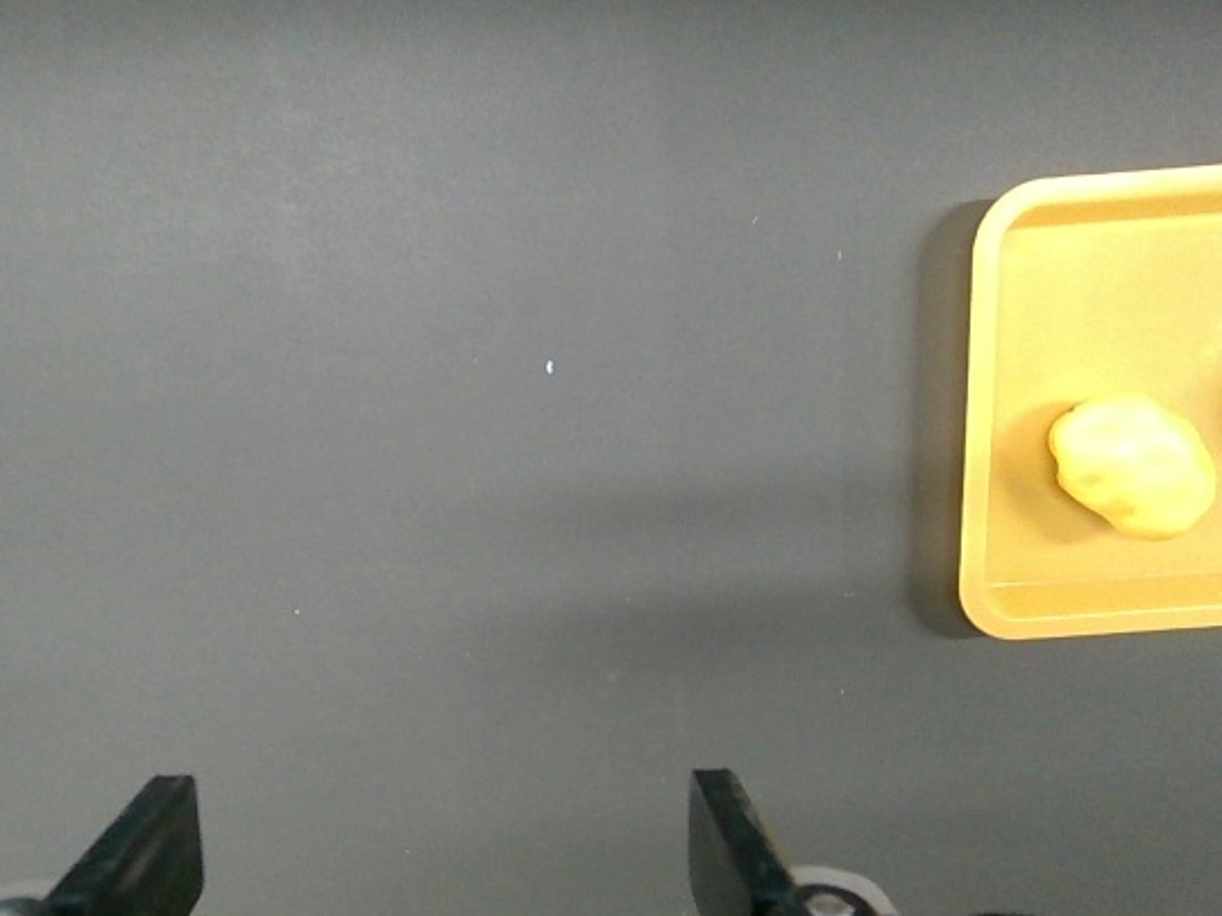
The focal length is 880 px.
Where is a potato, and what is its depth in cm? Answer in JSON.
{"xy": [1132, 461], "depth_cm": 47.2}
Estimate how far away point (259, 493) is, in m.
0.538
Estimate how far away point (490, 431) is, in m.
0.528
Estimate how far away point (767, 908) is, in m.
0.113
